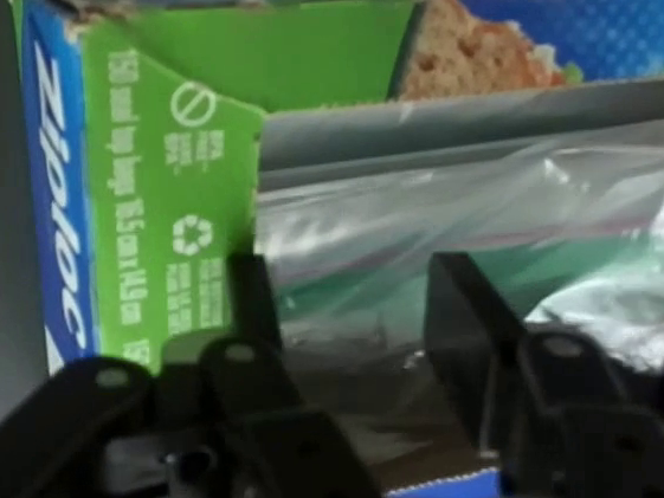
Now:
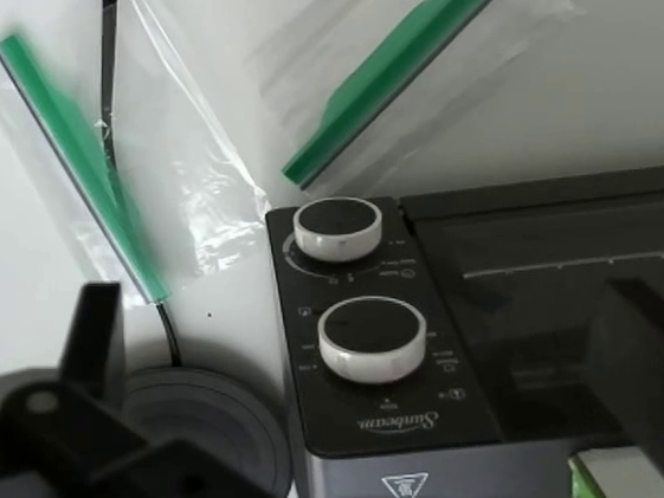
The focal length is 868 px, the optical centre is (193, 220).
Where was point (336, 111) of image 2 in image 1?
out of view
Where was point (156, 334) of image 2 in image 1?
out of view
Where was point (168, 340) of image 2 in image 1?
out of view
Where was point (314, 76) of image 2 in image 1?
out of view
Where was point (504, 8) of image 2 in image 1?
out of view
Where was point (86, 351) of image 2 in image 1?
on the gripper
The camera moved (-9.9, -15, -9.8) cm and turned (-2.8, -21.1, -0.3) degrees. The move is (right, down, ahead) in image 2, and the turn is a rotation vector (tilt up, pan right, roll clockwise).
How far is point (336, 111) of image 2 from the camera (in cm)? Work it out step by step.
Same point in image 1: out of view, so can't triangulate
Estimated depth: about 46.7 cm
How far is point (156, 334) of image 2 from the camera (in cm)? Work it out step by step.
Same point in image 1: out of view, so can't triangulate
Estimated depth: about 51.4 cm
